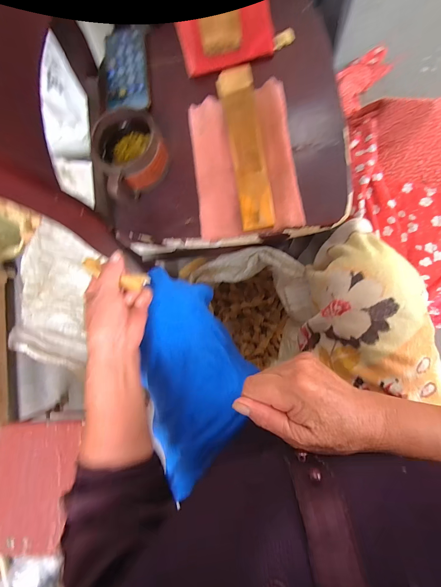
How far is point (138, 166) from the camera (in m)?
0.395
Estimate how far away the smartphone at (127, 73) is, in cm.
50.0
